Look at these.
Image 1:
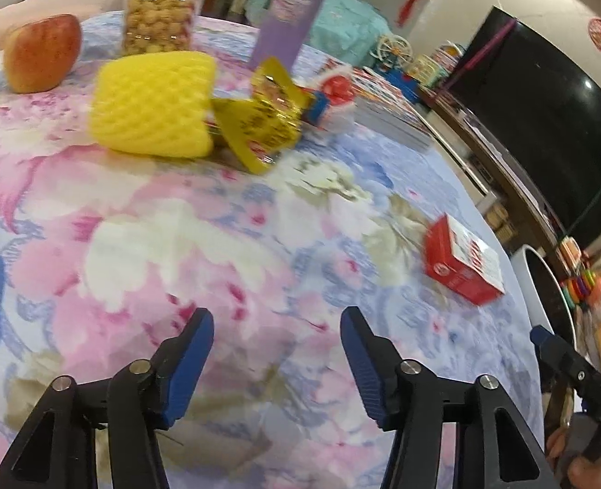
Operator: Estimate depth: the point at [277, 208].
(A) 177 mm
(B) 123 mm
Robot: A
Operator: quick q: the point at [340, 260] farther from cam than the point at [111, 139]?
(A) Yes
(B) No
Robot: A
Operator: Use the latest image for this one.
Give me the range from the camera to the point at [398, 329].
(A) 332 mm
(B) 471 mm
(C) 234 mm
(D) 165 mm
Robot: D
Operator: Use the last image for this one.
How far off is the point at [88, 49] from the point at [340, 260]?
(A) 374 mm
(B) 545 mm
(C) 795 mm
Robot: A
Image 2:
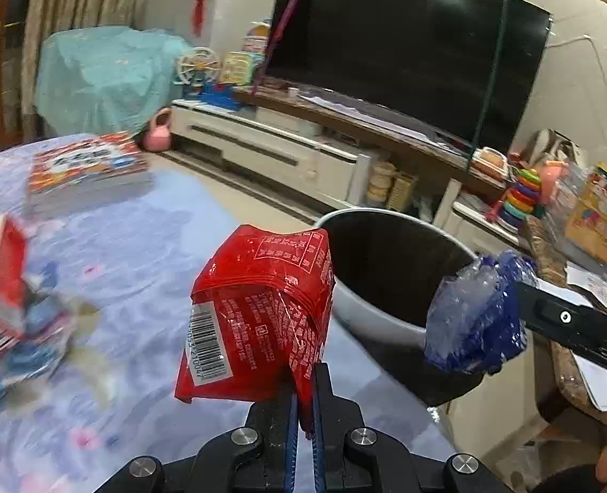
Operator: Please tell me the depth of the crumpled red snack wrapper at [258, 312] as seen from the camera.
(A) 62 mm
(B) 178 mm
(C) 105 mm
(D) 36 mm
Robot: C
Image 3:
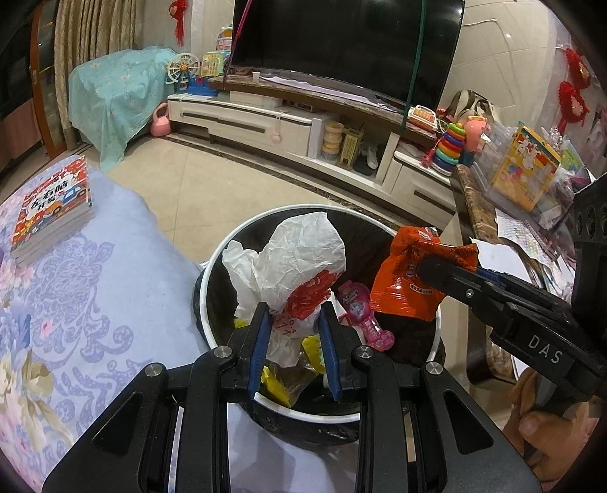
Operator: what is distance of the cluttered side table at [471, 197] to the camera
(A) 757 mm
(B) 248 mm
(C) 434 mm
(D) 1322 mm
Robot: C
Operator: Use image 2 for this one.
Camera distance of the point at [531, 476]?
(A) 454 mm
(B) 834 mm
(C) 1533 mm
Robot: A
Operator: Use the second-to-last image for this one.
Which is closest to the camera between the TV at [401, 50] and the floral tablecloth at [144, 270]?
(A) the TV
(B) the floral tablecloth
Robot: B
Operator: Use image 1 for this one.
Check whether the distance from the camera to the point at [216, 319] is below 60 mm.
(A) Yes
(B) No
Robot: B
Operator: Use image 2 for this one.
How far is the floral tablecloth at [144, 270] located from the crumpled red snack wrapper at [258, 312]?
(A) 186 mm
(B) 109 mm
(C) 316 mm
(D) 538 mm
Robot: A
